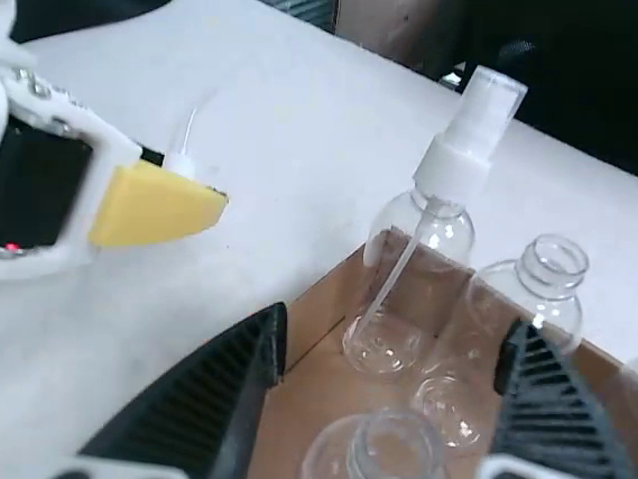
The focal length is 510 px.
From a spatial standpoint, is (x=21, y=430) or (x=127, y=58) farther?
(x=127, y=58)

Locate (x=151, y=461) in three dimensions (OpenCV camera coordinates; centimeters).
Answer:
(-2.7, 3.6, 8.1)

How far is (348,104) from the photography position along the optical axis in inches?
17.54

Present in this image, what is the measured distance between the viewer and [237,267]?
311 millimetres

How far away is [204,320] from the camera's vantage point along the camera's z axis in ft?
0.92

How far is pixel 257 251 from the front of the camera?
12.69 inches

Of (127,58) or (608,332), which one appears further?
(127,58)

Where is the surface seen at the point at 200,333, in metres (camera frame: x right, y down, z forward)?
(-0.064, 0.051, 0.273)

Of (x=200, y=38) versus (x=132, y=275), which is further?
(x=200, y=38)

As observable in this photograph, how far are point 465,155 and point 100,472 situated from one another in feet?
0.47

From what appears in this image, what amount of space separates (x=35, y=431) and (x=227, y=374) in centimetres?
16.8

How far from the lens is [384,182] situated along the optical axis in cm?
38.3

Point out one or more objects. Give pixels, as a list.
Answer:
- capped bottle (427, 238)

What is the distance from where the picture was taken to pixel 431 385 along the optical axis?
249mm

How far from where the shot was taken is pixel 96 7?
1.564ft

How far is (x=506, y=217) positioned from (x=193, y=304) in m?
0.23

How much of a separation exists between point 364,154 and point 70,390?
0.863 ft

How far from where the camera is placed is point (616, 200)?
1.288 ft
